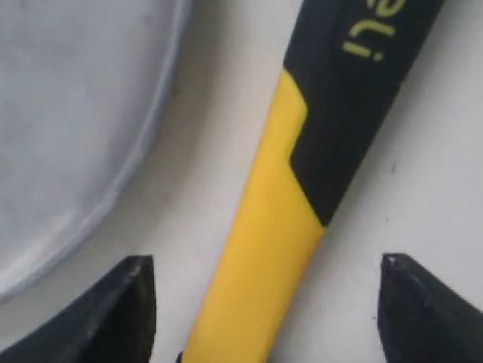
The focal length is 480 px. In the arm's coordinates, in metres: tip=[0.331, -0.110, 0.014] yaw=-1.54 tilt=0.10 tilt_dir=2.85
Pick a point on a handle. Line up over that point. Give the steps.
Handle: at (266, 232)
Where the gripper would land: (271, 244)
Gap right in the image ≈ -0.002 m
Gap up in the image ≈ 0.004 m
Image right, in the arm's axes = (cos(yaw), sin(yaw)) = (cos(-1.54), sin(-1.54)) = (0.031, -1.000)
Image up, in the arm's axes = (-sin(yaw), cos(yaw)) = (1.000, 0.031)
Move = gap right * image right + gap up * image up = -0.002 * (0.031, -1.000) + 0.004 * (1.000, 0.031) = (0.004, 0.002) m
Target = tip + move = (0.331, -0.110) + (0.004, 0.002) = (0.335, -0.108) m
Distance to move = sqrt(0.004^2 + 0.002^2) = 0.004 m
Already lined up (within 0.02 m)? 0.004 < 0.02, so yes
